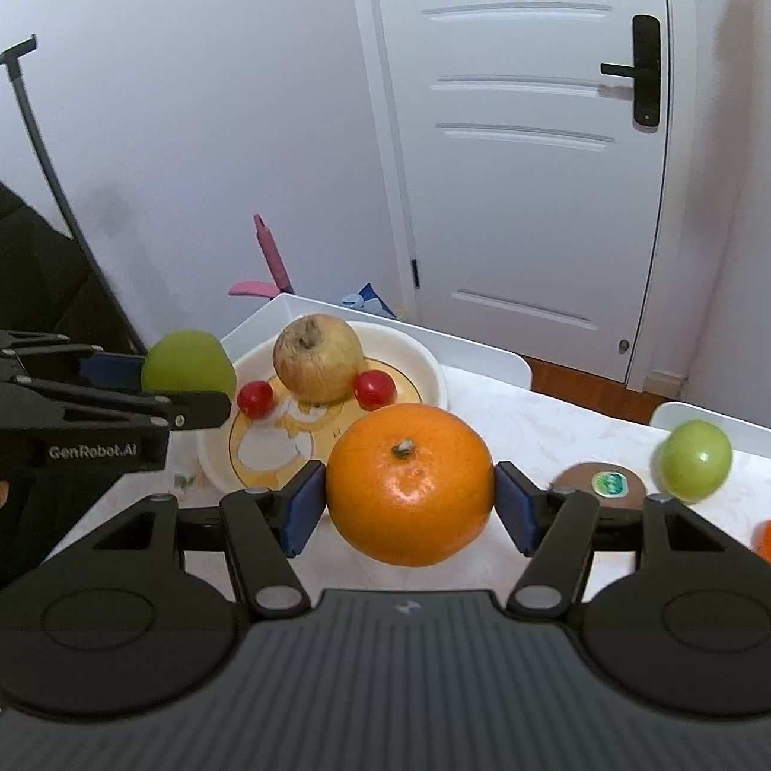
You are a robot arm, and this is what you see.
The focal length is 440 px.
Q1. In image coordinates, is the green sticker located right or left of the russet yellow apple?
A1. Right.

Q2. Is the russet yellow apple skinnier than 40 millimetres? (Y/N)
A2. N.

Q3. Direction in the image for moving the russet yellow apple to the green sticker? Answer up or down.
A3. Down.

